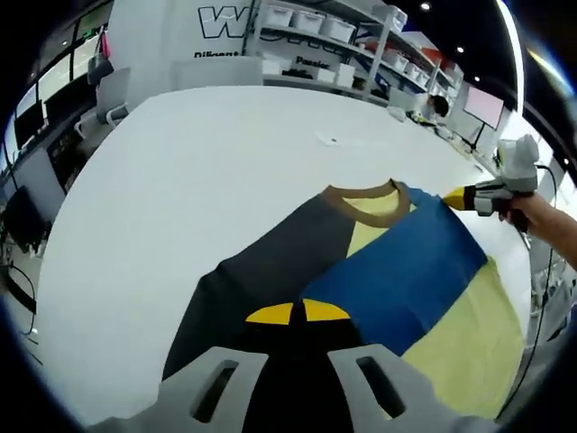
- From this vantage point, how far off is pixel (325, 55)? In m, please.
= 1.972
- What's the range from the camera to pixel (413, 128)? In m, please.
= 0.756
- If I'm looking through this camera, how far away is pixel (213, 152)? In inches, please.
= 9.4
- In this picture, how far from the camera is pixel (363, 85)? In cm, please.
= 207.9
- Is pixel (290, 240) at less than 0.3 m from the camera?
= yes
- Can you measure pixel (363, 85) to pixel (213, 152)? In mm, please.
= 2765
